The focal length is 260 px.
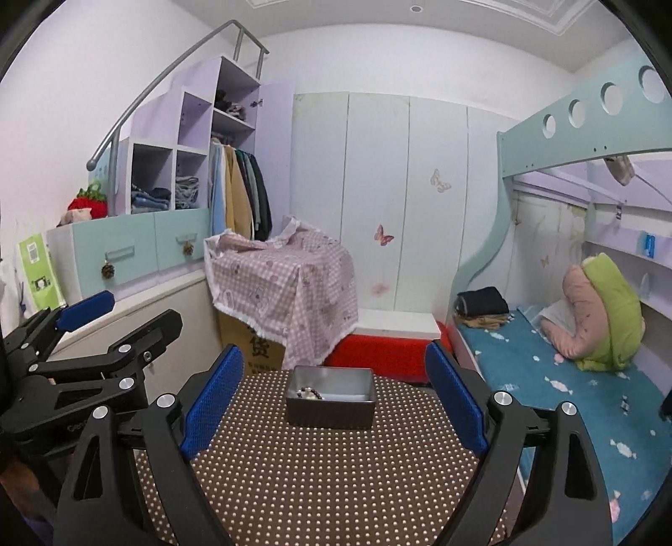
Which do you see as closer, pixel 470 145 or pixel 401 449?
pixel 401 449

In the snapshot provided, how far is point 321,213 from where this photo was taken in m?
1.672

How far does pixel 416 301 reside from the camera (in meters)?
1.708

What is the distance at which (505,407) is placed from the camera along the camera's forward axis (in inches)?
2.64

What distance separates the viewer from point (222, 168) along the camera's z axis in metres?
1.150

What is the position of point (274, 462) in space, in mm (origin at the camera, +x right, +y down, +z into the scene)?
(-85, 272, 313)

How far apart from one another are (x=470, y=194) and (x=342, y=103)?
103.5 centimetres

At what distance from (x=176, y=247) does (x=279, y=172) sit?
88.5 cm

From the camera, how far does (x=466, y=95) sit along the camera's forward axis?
125.2cm

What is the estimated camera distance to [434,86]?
128.8cm

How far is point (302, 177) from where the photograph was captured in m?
1.630

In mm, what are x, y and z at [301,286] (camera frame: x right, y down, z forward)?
(-112, 23, 993)

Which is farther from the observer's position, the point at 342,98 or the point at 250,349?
the point at 342,98

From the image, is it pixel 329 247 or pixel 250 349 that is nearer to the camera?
pixel 250 349

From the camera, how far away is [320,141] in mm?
1545

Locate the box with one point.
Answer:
(331, 396)

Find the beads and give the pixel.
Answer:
(310, 394)

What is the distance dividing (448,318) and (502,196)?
35.94 inches

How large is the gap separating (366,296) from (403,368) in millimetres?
556
